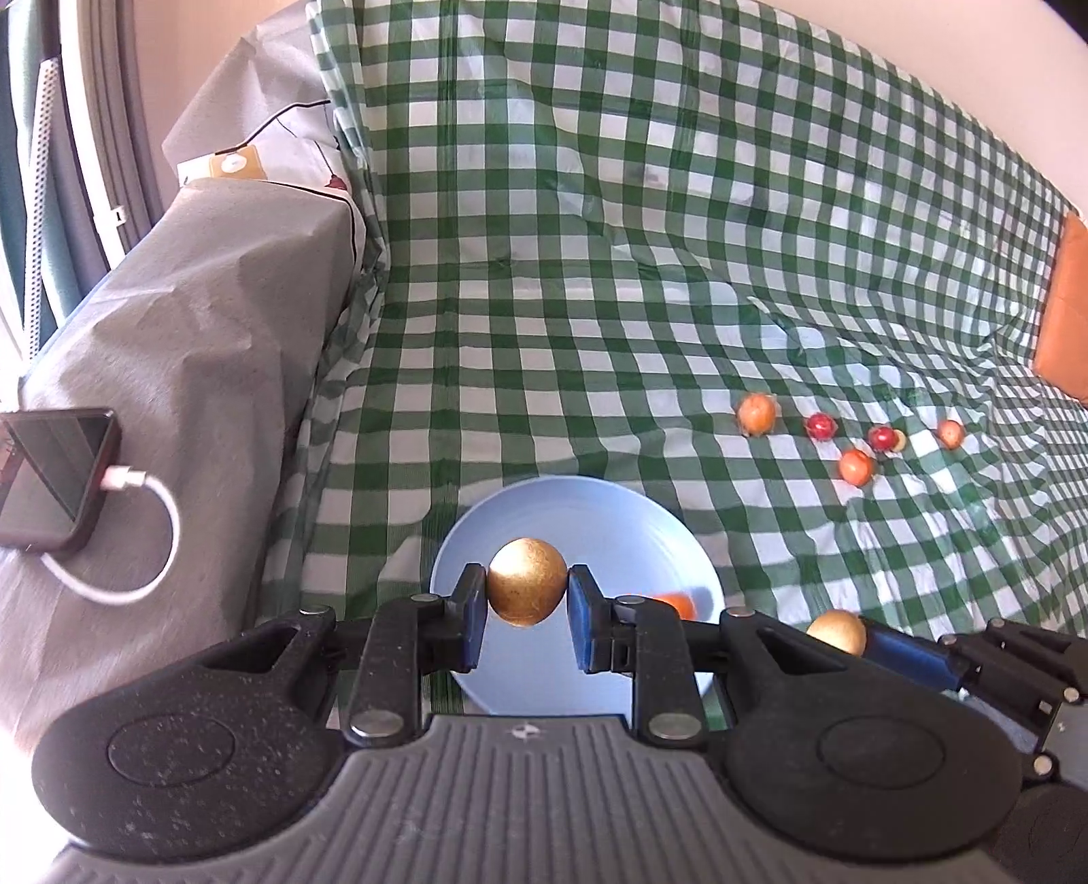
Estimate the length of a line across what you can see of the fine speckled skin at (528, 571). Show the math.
Real size ≈ 2.5 cm
Endpoints: (520, 627), (533, 537)
Size in pixels = √((533 − 520)² + (627 − 537)²) = 91 px
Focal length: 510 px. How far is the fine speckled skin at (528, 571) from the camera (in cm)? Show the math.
Depth = focal length × real size ÷ size in pixels = 510 × 2.5 ÷ 91 = 14.0 cm
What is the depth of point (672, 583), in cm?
34.4
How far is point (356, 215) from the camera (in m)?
0.433
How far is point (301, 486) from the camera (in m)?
0.346
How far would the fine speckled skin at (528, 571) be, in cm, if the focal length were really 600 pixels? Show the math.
Depth = focal length × real size ÷ size in pixels = 600 × 2.5 ÷ 91 = 16.5 cm
